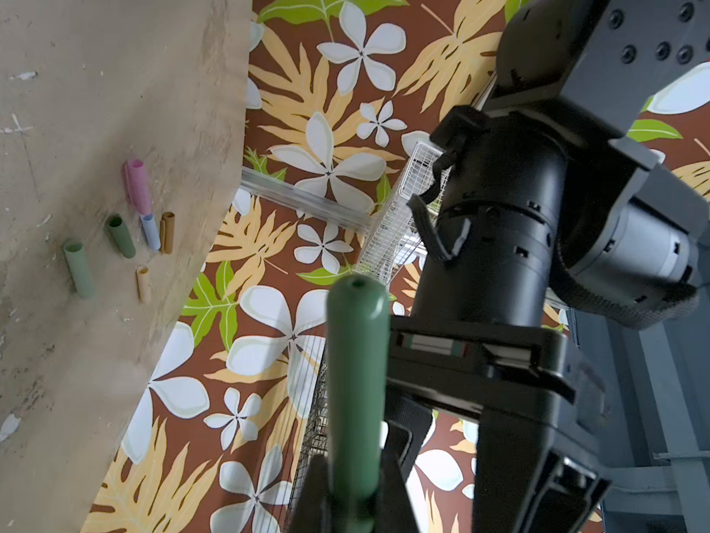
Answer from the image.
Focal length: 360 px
The nearer to the camera, of the spot at [37, 45] and the spot at [359, 142], is the spot at [37, 45].
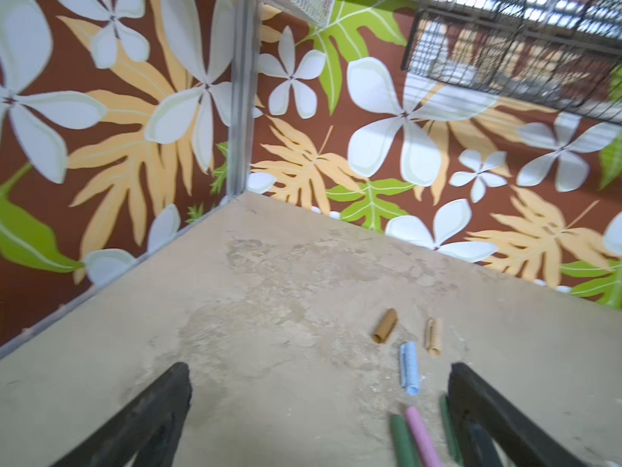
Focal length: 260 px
The nearer to the camera, of the spot at [577, 309] and the spot at [317, 325], is the spot at [317, 325].
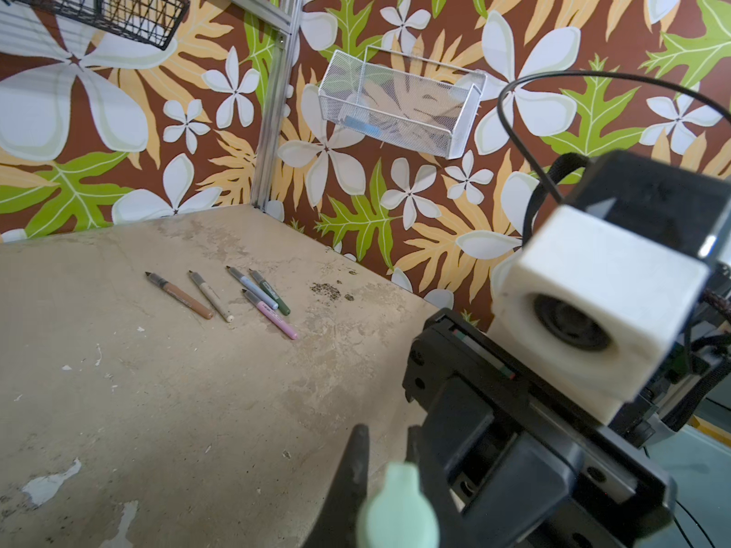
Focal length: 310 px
The nearer to the camera, of the spot at [426, 181] and the spot at [386, 276], is the spot at [426, 181].
